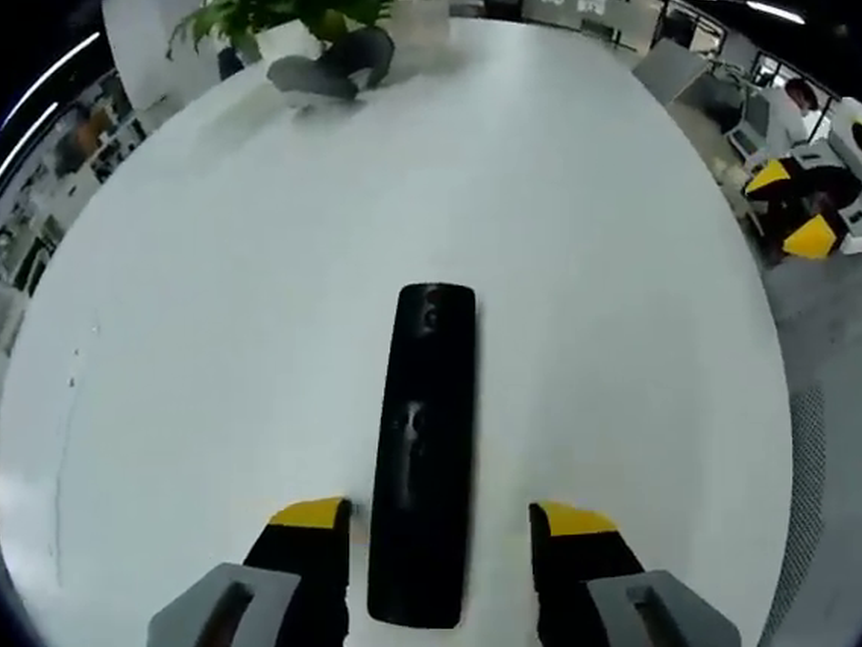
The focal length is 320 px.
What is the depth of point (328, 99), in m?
0.265
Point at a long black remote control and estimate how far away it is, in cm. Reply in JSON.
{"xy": [424, 463], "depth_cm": 10.7}
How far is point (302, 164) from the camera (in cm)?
22.9
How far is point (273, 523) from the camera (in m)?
0.075
